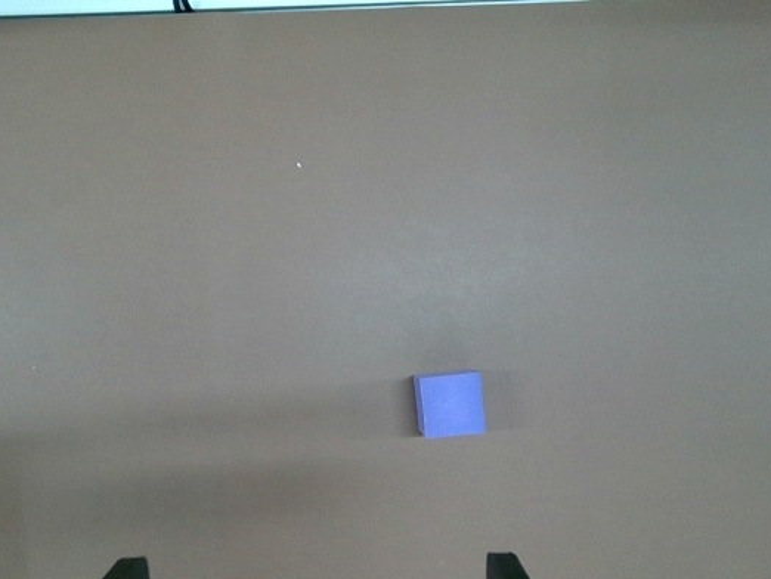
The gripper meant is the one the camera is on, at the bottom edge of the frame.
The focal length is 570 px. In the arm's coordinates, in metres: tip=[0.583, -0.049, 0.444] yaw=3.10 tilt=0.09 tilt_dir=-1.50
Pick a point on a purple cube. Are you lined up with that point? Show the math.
Purple cube: pixel (449, 398)
Spot straight below the gripper: (347, 403)
Error right in the image ≈ 0.101 m
Error up in the image ≈ 0.009 m
Image right, in the arm's axes = (cos(yaw), sin(yaw)) = (cos(3.10), sin(3.10)) = (-0.999, 0.042)
Image up, in the arm's axes = (-sin(yaw), cos(yaw)) = (-0.042, -0.999)
Move = error right * image right + error up * image up = 0.101 * (-0.999, 0.042) + 0.009 * (-0.042, -0.999) = (-0.101, -0.005) m
Target = tip + move = (0.583, -0.049) + (-0.101, -0.005) = (0.482, -0.054) m
Length of the move = sqrt((-0.101)^2 + (-0.005)^2) = 0.101 m
Lined up (within 0.02 m)? 0.101 >= 0.02, so no
